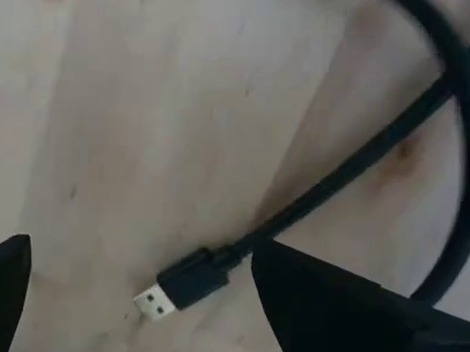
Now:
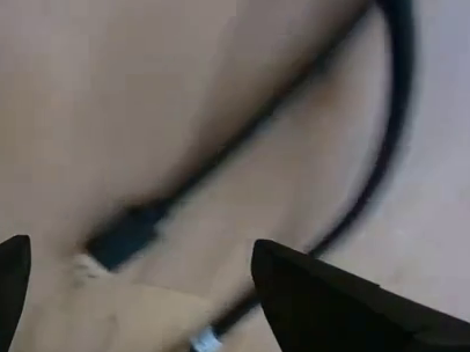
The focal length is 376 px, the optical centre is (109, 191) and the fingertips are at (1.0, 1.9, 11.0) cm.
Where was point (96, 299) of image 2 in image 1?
[160, 336]
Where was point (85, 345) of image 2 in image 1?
out of view
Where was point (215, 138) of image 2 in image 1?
[291, 191]
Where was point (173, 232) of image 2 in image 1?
[243, 278]
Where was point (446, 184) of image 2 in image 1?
out of view
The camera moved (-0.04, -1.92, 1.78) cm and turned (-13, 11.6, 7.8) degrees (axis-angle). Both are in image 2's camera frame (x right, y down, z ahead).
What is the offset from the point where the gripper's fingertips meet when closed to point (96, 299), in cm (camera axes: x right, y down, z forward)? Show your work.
Match in image 1: (160, 336)
Lens distortion: small
Corrected for the turn = (160, 336) rotated by (13, -11.6, -7.8) degrees = (95, 241)
Shift in y = 241 - 299 = -58 px
Pixels from centre = 241 - 191 = 50 px
Depth = (focal length · move down - pixels from centre · move ahead) / shift = (376 · (-1.92) - 50 · 1.78) / (-58) = (-721.92 - 89) / (-58) = -810.92 / (-58) = 14.0 cm
Right of the camera = (x - centre x) · depth / focal length = (96 - 109) · 14.0 / 376 = -0.5 cm
Down from the camera = (y - centre y) · depth / focal length = (299 - 191) · 14.0 / 376 = 4.0 cm
Offset = (right, down, depth) - fingertips = (-0.5, 4.0, 14.0) - (1.0, 1.9, 11.0) = (-1.5, 2.1, 3.0) cm
Between the fingers? no
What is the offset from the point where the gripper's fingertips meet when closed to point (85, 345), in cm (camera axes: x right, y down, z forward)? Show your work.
Match in image 1: out of view, so can't triangulate
Depth by eye ≈ 15.3 cm
Right of the camera = (x - centre x) · depth / focal length = (85 - 109) · 15.3 / 376 = -1.0 cm
Down from the camera = (y - centre y) · depth / focal length = (345 - 191) · 15.3 / 376 = 6.3 cm
Offset = (right, down, depth) - fingertips = (-1.0, 6.3, 15.3) - (1.0, 1.9, 11.0) = (-2.0, 4.4, 4.3) cm
Between the fingers? no
